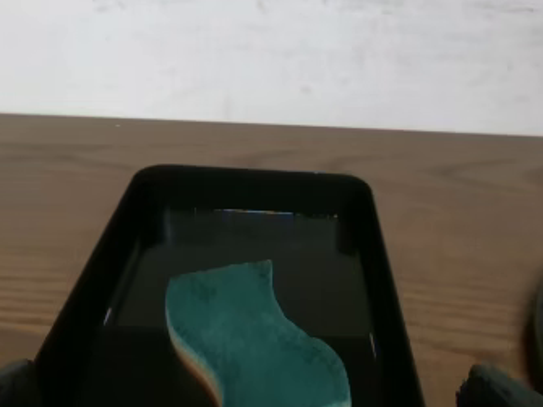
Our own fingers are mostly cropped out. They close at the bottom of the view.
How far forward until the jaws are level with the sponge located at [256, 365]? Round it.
about 14 centimetres
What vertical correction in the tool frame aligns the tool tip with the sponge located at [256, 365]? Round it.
12 centimetres down
